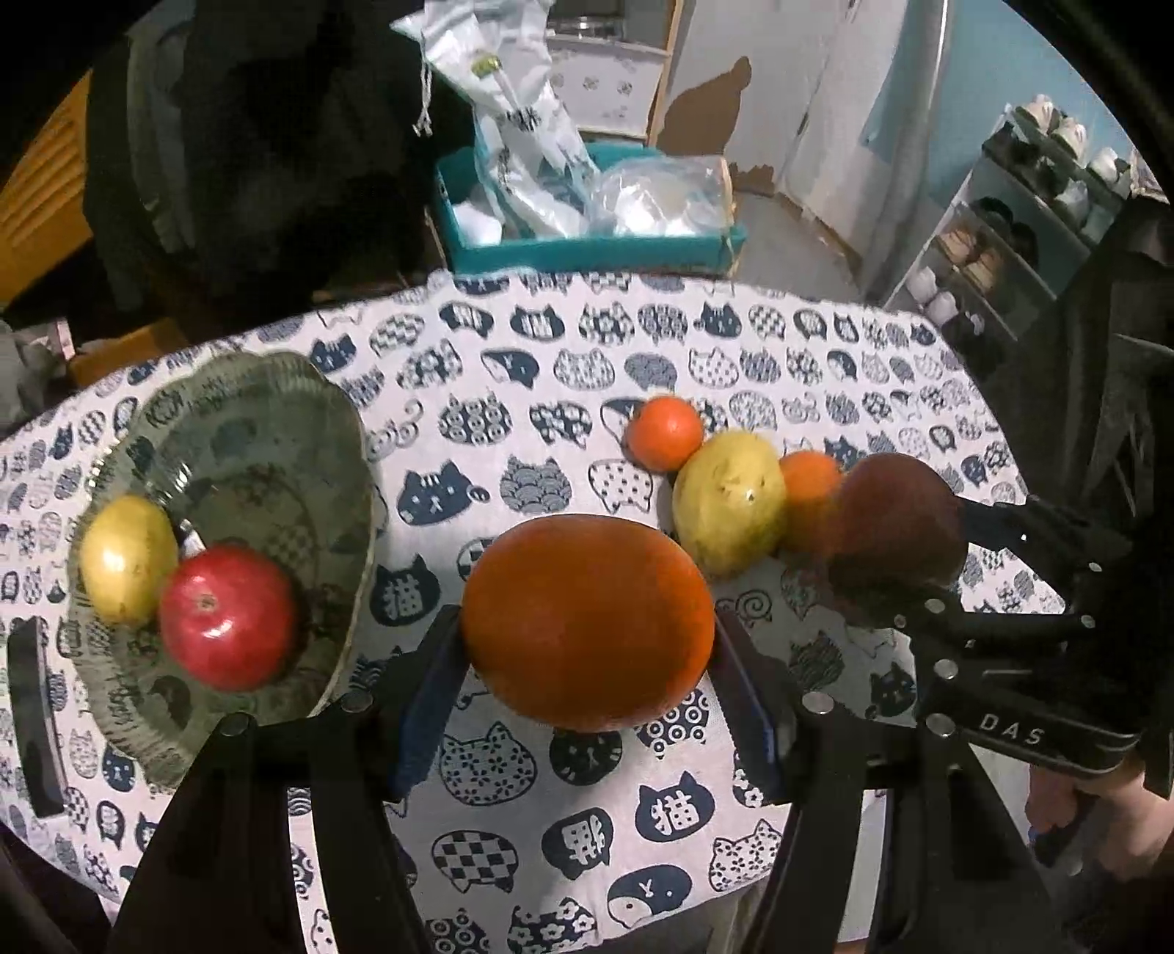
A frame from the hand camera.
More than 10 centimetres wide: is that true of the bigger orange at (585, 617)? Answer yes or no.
No
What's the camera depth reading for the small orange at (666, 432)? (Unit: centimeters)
Approximately 24.4 centimetres
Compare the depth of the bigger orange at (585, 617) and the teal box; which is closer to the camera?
The bigger orange
